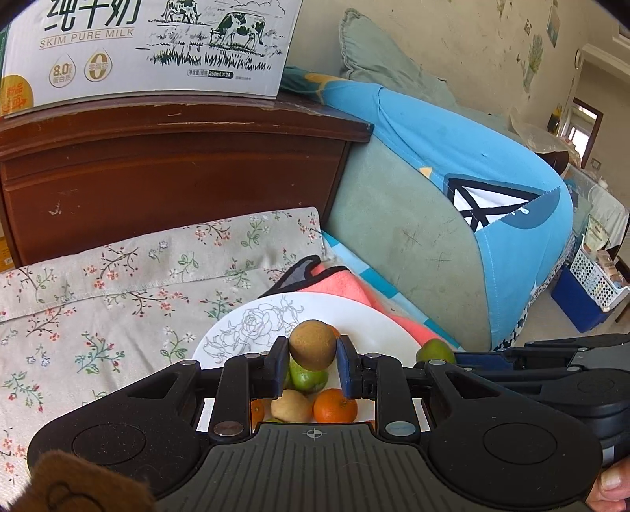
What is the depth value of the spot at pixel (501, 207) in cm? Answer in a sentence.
The spot at pixel (501, 207) sits about 26.2 cm away.
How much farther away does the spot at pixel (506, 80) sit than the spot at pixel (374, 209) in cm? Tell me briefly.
Close to 69.3 cm.
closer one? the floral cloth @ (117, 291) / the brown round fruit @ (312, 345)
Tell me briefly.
the brown round fruit
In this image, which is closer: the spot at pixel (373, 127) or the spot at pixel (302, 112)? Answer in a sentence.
The spot at pixel (302, 112) is closest.
